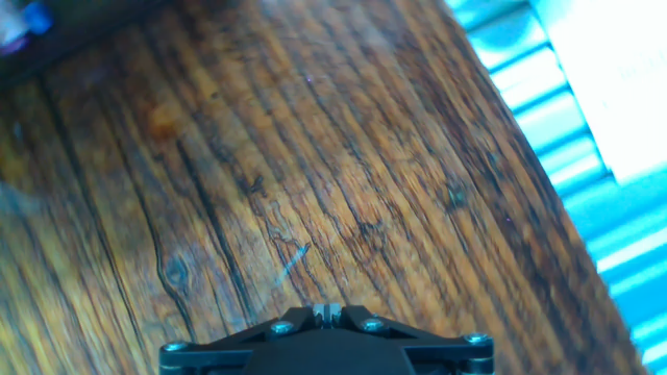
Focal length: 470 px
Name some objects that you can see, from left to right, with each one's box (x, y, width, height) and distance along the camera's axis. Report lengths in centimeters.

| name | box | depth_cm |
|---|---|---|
| dark tray | [0, 0, 168, 89] | 41.4 |
| white paper sheet | [532, 0, 135, 183] | 39.6 |

